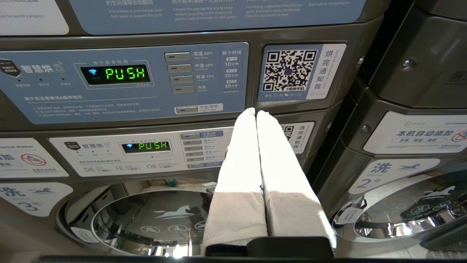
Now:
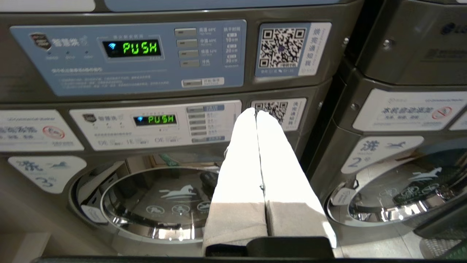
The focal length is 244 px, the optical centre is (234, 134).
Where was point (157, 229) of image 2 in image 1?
[152, 247]
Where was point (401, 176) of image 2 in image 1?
[412, 195]
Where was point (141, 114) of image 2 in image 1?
[130, 141]
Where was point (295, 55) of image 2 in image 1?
[304, 78]
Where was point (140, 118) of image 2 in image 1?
[129, 145]
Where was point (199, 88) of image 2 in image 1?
[194, 115]
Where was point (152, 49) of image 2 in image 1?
[140, 75]
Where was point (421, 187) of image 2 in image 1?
[432, 204]
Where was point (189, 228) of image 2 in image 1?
[187, 244]
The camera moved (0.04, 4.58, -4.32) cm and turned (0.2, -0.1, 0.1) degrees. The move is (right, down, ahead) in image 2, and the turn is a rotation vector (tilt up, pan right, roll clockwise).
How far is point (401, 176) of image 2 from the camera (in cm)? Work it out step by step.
Match in image 1: (412, 195)
Lens distortion: small
With the camera's turn undone = (412, 195) rotated by (-0.2, 0.1, -0.1) degrees = (413, 196)
Shift in y = 196 - 176 = 20 px
Pixels from centre = 196 - 134 = 62 px
Depth = (focal length · move down - pixels from centre · move ahead) / shift = (244 · 4.58 - 62 · (-4.32)) / 20 = (1117.52 - (-267.84)) / 20 = 1385.36 / 20 = 69.3 cm
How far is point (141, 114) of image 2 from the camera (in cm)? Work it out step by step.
Match in image 1: (130, 141)
Lens distortion: small
With the camera's turn undone = (130, 141) rotated by (-0.2, 0.1, -0.1) degrees = (131, 142)
Shift in y = 142 - 114 = 28 px
Pixels from centre = 142 - 134 = 8 px
Depth = (focal length · move down - pixels from centre · move ahead) / shift = (244 · 4.58 - 8 · (-4.32)) / 28 = (1117.52 - (-34.56)) / 28 = 1152.08 / 28 = 41.1 cm
